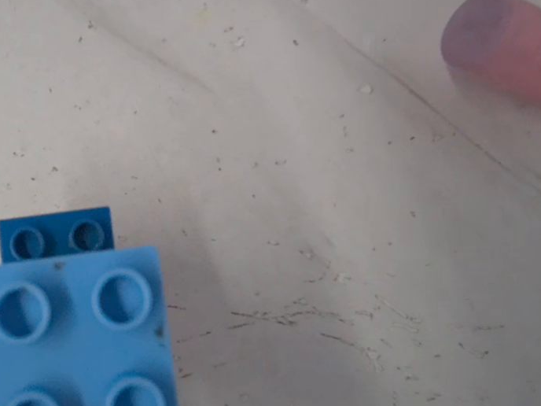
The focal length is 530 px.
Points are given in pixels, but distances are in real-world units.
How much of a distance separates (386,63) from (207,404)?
146mm

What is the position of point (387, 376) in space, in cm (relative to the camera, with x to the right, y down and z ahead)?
(4.1, 6.3, 22.8)

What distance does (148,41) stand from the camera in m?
0.214

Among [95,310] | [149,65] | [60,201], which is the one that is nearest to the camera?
[95,310]

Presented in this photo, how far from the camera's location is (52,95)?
0.196m

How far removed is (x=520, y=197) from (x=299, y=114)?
0.094 metres

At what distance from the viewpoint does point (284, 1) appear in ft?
0.780

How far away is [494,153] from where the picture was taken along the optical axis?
0.260 meters

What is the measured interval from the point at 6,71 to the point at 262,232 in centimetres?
11.6

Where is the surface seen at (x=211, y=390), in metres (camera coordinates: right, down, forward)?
(-0.022, 0.066, 0.202)

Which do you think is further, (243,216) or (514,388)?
(514,388)

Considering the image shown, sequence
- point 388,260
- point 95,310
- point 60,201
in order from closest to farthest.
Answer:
point 95,310 < point 60,201 < point 388,260

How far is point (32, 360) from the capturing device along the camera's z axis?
0.079 metres

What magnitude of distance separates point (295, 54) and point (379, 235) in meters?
0.075

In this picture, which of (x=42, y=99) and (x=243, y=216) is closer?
(x=42, y=99)

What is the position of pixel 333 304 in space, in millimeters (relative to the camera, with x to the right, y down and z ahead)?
(22, 37, 225)

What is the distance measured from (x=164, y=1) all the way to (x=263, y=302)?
0.387 feet

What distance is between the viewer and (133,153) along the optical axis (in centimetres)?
20.4

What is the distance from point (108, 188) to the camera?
0.652 feet

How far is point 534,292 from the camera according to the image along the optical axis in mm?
256

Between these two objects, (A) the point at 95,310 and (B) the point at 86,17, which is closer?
(A) the point at 95,310

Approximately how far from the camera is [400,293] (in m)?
0.236

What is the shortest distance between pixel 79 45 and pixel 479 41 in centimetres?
13.9
